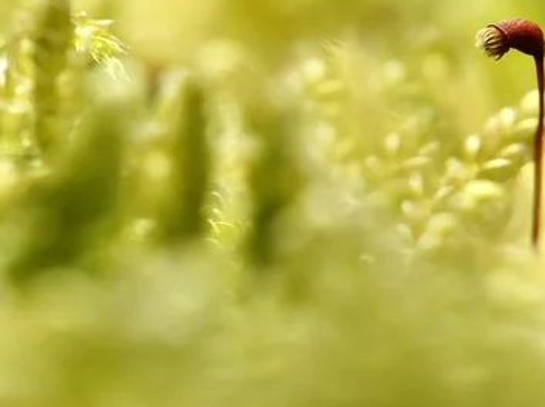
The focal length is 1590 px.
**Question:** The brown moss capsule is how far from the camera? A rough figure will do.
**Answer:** ~8 cm

